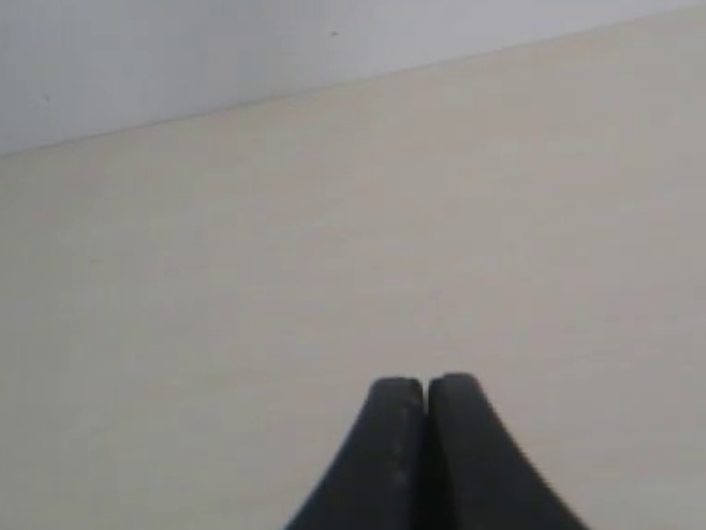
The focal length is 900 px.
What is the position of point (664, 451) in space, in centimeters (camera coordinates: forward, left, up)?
(36.4, -12.5, -7.4)

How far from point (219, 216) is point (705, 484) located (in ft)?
1.228

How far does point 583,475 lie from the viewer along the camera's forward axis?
0.366 meters

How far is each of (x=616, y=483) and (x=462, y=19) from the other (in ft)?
1.526

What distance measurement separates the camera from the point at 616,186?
1.723 feet

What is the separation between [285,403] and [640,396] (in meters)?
0.167

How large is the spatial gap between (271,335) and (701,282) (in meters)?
0.225

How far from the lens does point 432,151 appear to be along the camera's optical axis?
24.37 inches

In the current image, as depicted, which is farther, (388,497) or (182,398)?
(182,398)

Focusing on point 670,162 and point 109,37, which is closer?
point 670,162

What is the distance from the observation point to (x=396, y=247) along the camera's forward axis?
535mm

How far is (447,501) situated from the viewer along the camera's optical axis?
91mm

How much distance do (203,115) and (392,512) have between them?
0.731 meters

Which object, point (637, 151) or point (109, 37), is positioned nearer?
point (637, 151)

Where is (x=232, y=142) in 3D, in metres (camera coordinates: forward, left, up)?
(0.715, 0.095, 0.097)

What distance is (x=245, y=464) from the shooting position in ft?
1.388

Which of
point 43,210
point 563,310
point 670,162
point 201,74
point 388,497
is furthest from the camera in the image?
point 201,74

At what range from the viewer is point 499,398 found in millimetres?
413

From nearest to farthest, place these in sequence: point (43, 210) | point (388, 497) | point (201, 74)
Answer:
point (388, 497), point (43, 210), point (201, 74)

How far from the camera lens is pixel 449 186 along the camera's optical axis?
0.575 meters

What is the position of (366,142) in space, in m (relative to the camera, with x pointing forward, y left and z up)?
(0.655, -0.010, 0.089)

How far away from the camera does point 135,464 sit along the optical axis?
1.458 feet

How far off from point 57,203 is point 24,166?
10.0cm
